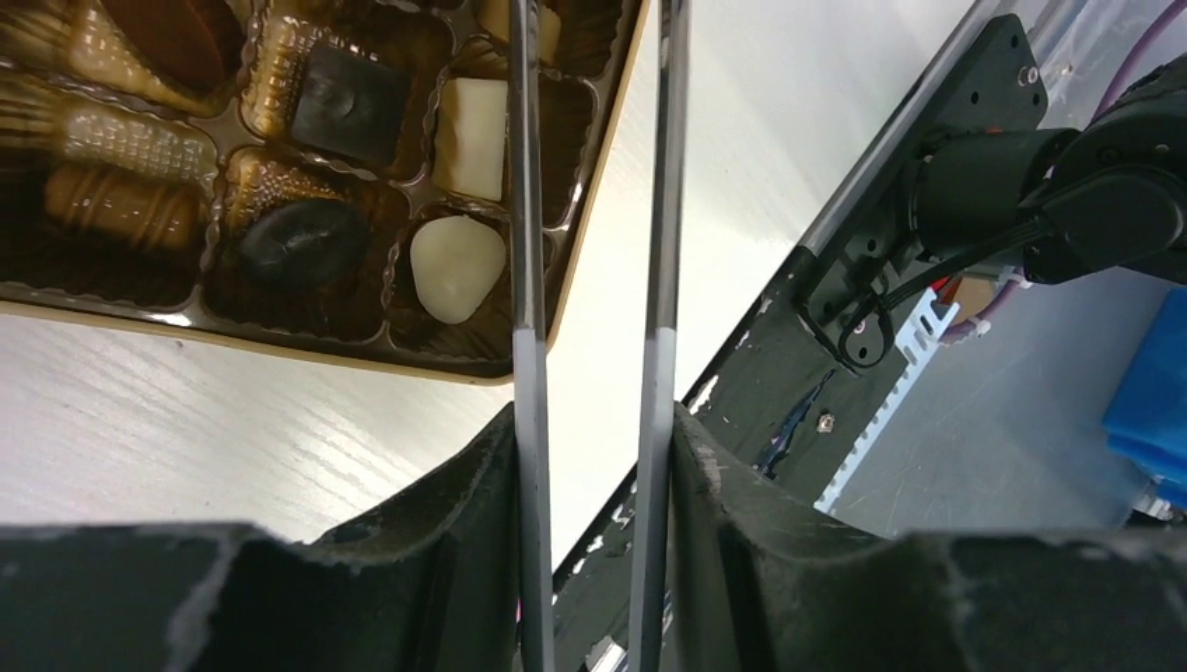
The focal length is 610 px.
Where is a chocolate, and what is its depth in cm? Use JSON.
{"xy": [303, 245], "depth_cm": 16.1}
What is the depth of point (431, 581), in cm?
6.1
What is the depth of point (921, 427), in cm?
37.1
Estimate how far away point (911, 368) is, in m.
0.353
